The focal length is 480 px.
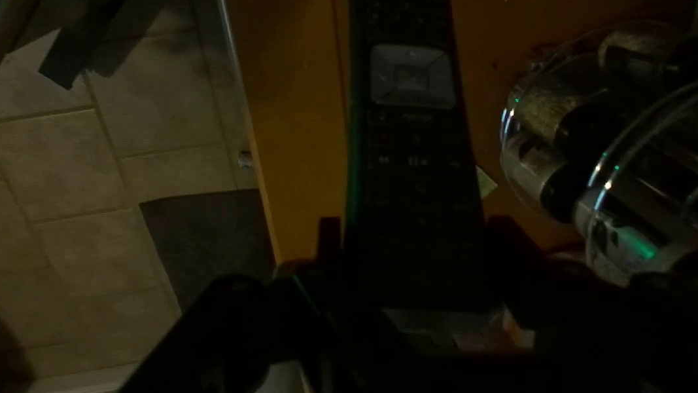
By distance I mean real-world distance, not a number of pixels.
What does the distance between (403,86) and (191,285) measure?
5.193ft

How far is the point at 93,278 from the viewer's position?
1.569 meters

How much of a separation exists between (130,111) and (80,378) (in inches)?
44.42

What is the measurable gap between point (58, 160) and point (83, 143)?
0.094 metres

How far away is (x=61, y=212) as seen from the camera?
1.425 m

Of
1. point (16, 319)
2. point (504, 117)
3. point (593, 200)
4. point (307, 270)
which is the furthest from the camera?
point (16, 319)

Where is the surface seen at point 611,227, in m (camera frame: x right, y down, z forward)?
(0.164, 0.019, 0.310)

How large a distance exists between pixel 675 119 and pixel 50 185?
1.523m

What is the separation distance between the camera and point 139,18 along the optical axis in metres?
1.170

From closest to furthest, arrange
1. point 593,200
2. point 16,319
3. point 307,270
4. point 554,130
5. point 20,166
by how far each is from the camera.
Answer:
point 307,270, point 593,200, point 554,130, point 20,166, point 16,319

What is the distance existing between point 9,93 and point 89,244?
511 mm

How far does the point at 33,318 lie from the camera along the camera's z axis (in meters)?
1.629

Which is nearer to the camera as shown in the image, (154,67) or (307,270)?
(307,270)

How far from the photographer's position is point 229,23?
0.363 meters

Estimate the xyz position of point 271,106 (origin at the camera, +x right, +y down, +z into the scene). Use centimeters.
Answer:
(-6.5, -7.6, 40.1)

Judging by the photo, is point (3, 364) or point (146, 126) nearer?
point (146, 126)

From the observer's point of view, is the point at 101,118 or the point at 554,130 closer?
the point at 554,130

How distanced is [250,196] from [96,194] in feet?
1.501

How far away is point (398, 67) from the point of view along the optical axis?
19.0cm

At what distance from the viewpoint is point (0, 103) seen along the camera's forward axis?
1.229 metres

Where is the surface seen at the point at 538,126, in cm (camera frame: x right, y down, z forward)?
(14.7, -5.4, 37.7)

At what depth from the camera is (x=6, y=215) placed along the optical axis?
4.619ft

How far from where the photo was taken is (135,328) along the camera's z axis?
1707 millimetres
